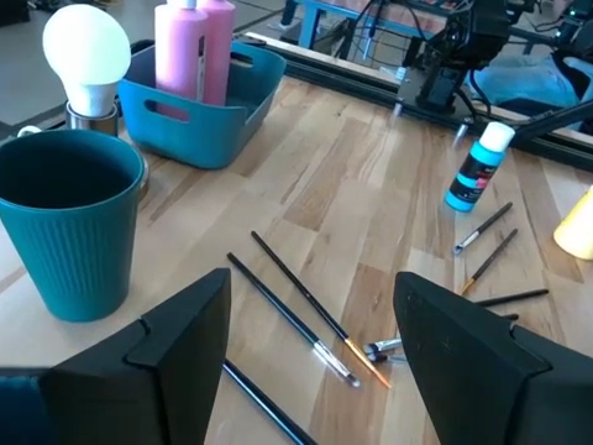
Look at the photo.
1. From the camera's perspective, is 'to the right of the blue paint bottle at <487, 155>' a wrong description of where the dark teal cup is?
Yes.
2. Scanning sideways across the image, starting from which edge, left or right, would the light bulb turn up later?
Right.
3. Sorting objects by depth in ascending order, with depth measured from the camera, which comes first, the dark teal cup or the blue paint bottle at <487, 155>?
The dark teal cup.
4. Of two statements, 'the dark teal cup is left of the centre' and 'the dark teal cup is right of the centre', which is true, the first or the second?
The first.
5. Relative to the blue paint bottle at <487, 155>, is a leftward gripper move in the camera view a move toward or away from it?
Away from.
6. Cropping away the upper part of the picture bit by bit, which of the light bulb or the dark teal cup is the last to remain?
The dark teal cup.
